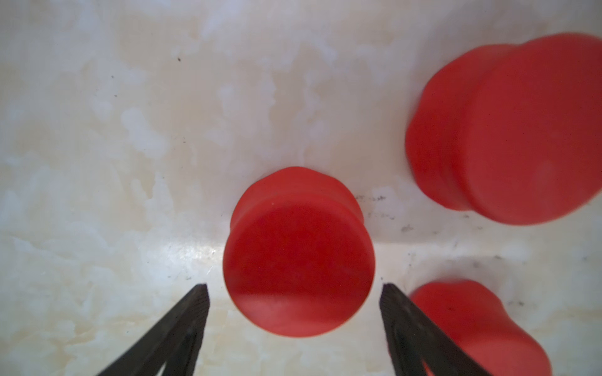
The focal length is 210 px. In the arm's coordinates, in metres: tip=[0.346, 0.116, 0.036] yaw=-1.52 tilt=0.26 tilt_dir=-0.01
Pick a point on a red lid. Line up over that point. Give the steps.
Red lid: pixel (299, 252)
Going straight down, the gripper lands at: (295, 300)
Error right in the picture ~ 0.001 m
Error up in the picture ~ 0.025 m
Picture right, in the arm's axes = (cos(yaw), sin(yaw)) = (cos(-1.52), sin(-1.52)) = (0.051, -0.999)
Picture up, in the arm's axes = (-sin(yaw), cos(yaw)) = (0.999, 0.051)
Move = error right * picture right + error up * picture up = 0.001 * (0.051, -0.999) + 0.025 * (0.999, 0.051) = (0.025, 0.000) m
Goal = tip + move = (0.346, 0.116) + (0.025, 0.000) = (0.371, 0.116) m
Length of the move = sqrt(0.025**2 + 0.000**2) = 0.025 m
Lined up to begin with (within 0.02 m)? 0.025 >= 0.02, so no
